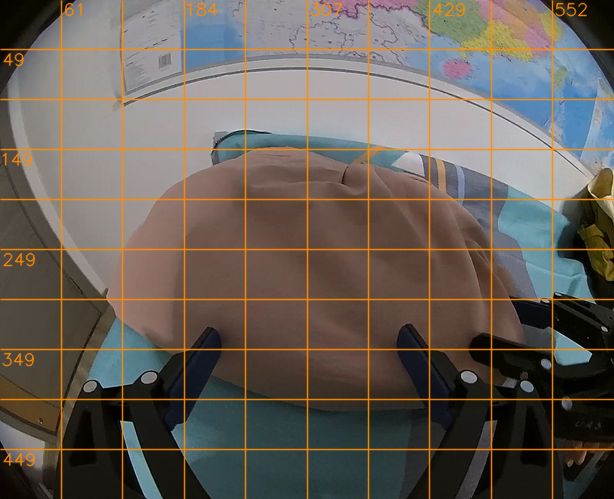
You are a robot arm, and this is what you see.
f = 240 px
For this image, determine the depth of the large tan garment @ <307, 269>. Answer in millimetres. approx. 144 mm
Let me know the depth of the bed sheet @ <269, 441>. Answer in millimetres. approx. 101 mm
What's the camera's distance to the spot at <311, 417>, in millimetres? approx. 112 mm
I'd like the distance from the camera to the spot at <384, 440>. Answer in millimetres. approx. 102 mm
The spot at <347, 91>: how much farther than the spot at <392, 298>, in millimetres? approx. 92 mm
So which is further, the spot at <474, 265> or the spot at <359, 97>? the spot at <359, 97>
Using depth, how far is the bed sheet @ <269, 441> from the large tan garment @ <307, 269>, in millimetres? approx. 106 mm
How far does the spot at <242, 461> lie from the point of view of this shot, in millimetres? approx. 91 mm
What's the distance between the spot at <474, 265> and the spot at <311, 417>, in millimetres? approx. 150 mm
